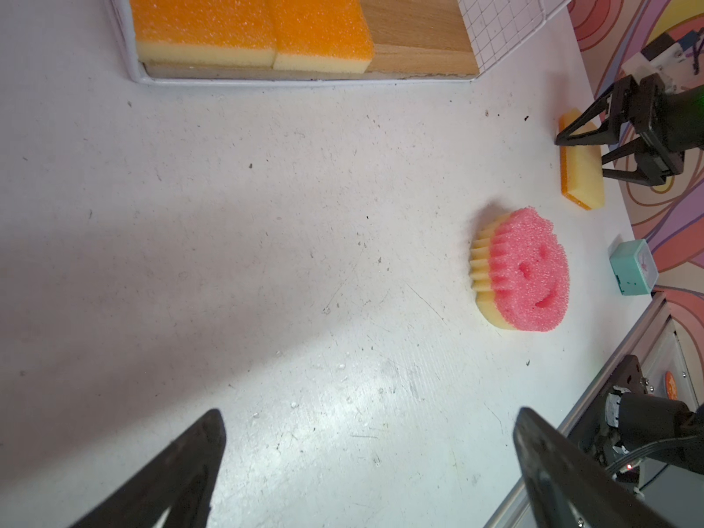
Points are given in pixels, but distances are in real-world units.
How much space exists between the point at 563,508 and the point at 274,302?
0.15 metres

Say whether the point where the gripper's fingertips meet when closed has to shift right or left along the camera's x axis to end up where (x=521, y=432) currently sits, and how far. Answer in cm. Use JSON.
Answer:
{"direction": "right", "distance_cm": 4.7}

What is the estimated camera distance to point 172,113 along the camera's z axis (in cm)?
17.0

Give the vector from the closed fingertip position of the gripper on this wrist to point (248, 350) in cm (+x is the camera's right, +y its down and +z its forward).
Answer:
(-6.3, -0.3, 7.8)

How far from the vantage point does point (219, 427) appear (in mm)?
97

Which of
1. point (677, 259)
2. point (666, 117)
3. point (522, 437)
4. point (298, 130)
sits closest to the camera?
point (522, 437)

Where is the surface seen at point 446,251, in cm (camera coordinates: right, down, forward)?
(8.5, -1.1, 25.7)

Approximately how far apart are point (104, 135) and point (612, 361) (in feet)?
1.81

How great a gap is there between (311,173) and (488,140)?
21.4 cm

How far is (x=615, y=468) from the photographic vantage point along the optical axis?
0.31 metres

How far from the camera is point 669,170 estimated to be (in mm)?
319

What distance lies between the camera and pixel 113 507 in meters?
0.06

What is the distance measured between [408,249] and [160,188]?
6.61 inches

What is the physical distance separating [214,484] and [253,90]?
7.71 inches

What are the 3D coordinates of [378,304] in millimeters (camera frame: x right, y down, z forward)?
(20, 28, 217)

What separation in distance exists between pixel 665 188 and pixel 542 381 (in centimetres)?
43.7

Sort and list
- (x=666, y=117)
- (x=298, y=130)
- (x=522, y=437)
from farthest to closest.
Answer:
(x=666, y=117) → (x=298, y=130) → (x=522, y=437)

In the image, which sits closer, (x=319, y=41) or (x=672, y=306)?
(x=319, y=41)

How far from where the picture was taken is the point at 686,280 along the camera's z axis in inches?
18.57

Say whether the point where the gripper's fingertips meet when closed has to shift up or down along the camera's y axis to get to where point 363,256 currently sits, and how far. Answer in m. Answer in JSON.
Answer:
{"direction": "up", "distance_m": 0.055}

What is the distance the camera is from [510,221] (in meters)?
0.26

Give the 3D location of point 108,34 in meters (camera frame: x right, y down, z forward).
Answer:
(-0.127, -0.112, 0.161)

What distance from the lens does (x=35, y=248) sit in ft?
0.46

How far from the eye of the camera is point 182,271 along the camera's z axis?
0.535ft

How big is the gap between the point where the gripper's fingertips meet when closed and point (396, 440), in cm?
13.6

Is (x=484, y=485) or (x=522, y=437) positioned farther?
(x=484, y=485)

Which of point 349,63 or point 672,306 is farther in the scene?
point 672,306
